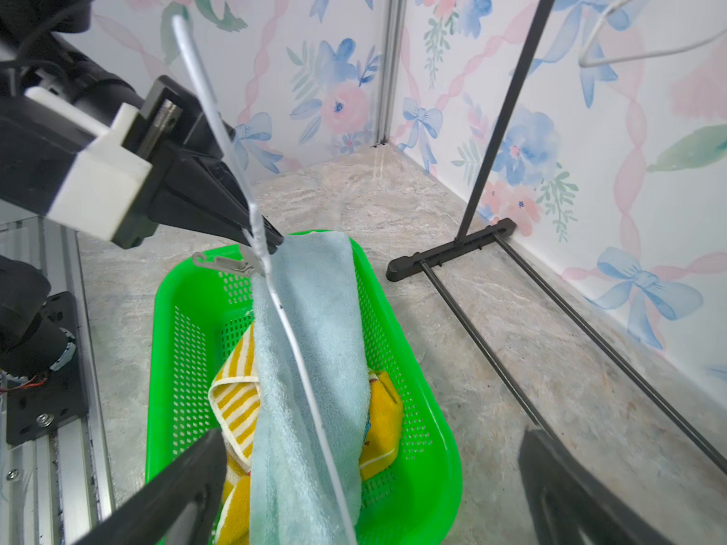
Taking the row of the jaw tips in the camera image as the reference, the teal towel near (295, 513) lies below it.
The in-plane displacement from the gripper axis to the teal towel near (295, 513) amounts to 7 centimetres left and 17 centimetres down.
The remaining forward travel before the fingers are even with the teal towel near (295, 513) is 7 centimetres.
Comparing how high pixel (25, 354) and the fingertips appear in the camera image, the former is higher.
